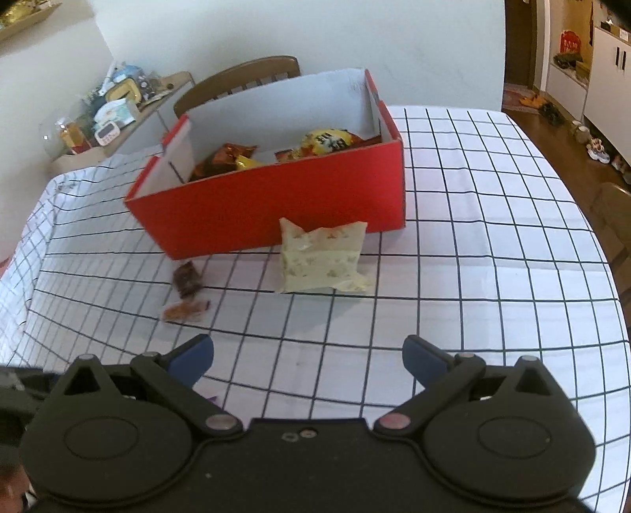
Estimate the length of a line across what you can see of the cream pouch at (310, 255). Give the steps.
Physical span ≈ 6.6 cm
Edges: (281, 255), (360, 256)
Apparent span = √((360 − 281)² + (256 − 255)²) = 79 px
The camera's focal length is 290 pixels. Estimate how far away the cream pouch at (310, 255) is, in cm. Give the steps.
Distance from the camera = focal length × physical span ÷ apparent span = 290 × 6.6 ÷ 79 = 24.2 cm
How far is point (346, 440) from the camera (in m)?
0.052
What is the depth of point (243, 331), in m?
0.264
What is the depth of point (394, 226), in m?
0.286
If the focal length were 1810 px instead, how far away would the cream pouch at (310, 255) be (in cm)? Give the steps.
Distance from the camera = focal length × physical span ÷ apparent span = 1810 × 6.6 ÷ 79 = 151.2 cm
